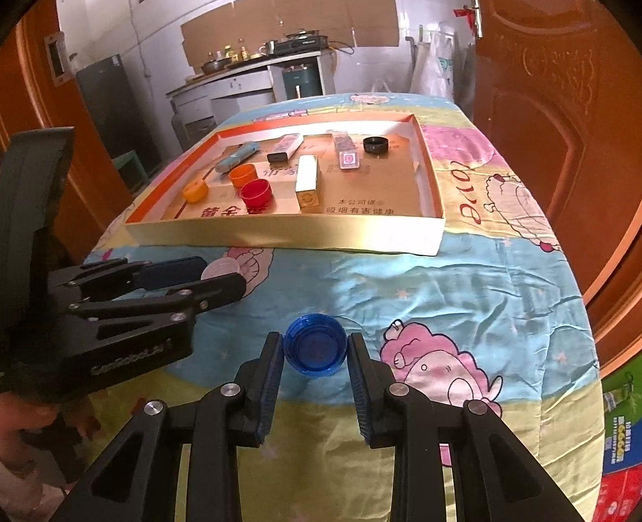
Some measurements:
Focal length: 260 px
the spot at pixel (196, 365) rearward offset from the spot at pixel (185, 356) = 4.5 centimeters.
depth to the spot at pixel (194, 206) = 26.4 centimeters.
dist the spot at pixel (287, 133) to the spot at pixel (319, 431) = 36.3 centimeters.
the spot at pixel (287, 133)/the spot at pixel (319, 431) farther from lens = The spot at pixel (287, 133).
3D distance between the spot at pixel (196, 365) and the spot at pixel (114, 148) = 275.9 centimeters.
